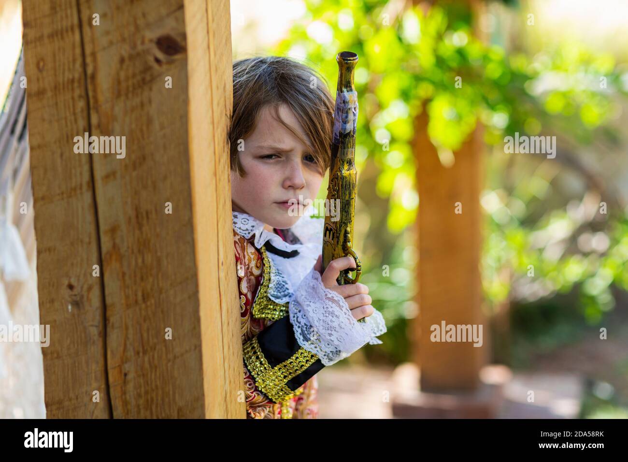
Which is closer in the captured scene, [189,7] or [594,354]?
[189,7]

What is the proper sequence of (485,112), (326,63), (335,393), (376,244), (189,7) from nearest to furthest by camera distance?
(189,7) < (326,63) < (485,112) < (335,393) < (376,244)

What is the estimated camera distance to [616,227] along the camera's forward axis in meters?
3.76

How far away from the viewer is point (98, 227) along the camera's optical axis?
2.49ft

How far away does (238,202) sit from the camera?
1.04 metres

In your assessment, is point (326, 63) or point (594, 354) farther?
point (594, 354)

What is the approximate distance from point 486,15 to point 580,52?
0.47 metres

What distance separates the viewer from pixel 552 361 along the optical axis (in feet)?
14.9

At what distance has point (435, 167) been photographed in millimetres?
2895

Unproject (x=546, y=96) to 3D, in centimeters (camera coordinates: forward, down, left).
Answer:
(294, -62, -108)

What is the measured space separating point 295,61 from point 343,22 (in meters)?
1.36

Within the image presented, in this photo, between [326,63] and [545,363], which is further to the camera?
[545,363]

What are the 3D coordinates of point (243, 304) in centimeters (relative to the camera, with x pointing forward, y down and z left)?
(100, 12, 11)

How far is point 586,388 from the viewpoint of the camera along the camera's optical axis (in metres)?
3.97

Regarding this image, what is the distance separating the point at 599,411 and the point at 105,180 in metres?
3.43

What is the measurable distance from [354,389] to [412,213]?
4.70 ft

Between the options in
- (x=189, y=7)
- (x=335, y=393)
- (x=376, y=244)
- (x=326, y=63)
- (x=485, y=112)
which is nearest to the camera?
(x=189, y=7)

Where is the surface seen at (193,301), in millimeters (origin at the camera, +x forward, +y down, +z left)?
(743, 83, 142)

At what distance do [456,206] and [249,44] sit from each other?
97.5 inches

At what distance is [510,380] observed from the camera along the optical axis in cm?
407

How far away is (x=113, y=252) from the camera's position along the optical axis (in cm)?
76

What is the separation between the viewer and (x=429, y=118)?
8.93ft

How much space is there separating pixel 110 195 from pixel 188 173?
104 millimetres
